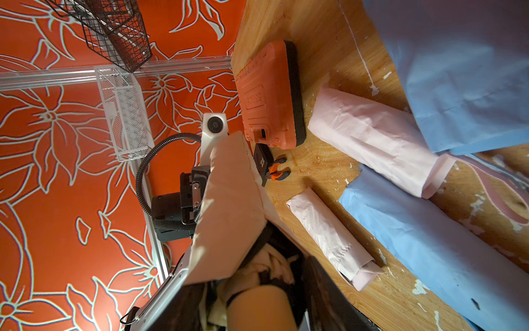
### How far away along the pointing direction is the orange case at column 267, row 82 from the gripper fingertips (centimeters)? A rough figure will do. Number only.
34

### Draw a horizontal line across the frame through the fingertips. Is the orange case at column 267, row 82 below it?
no

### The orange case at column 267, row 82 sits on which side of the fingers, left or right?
right

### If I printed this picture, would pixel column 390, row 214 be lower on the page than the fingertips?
no

